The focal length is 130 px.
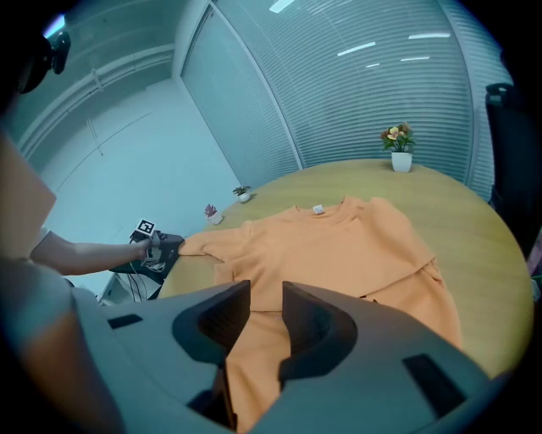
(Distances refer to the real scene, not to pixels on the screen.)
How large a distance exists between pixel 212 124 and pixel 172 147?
0.59 metres

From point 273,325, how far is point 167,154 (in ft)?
6.33

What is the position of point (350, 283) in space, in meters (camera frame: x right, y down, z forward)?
(0.120, 0.094, 0.156)

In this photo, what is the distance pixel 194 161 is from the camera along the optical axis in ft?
4.75

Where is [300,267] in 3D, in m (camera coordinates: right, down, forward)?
(0.058, 0.086, 0.217)

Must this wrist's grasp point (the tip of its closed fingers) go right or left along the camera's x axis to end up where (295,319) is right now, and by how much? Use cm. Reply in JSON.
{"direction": "right", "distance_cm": 2.9}

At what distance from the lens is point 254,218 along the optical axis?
439 mm

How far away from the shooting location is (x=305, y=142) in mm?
816

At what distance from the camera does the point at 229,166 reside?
66.43 inches

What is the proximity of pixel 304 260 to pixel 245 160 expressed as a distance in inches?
55.97

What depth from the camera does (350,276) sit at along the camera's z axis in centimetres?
16.3

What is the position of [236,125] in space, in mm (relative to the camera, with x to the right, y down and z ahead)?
(-306, -930, 1081)

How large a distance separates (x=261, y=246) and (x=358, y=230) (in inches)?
8.20

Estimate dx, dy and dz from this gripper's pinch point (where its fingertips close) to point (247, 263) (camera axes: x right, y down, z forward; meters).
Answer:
(-0.036, 0.043, 0.162)

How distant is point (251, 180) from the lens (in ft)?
5.20

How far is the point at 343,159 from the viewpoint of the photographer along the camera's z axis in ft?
2.34

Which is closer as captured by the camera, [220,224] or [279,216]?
[279,216]

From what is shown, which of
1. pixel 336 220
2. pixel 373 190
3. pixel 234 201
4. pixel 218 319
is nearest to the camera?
pixel 218 319

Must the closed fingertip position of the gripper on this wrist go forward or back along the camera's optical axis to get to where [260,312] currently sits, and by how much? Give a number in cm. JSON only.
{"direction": "forward", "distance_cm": 7.0}

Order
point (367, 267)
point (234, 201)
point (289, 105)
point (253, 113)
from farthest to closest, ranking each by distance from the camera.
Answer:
point (234, 201)
point (253, 113)
point (289, 105)
point (367, 267)

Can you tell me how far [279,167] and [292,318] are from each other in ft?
3.85

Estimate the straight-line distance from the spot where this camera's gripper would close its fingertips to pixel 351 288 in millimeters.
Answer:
141

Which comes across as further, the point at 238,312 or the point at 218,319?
the point at 238,312

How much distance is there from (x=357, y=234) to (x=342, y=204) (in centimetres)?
8.8

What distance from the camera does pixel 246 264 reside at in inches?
10.56

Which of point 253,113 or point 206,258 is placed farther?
point 253,113

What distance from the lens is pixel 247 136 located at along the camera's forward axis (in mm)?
1101
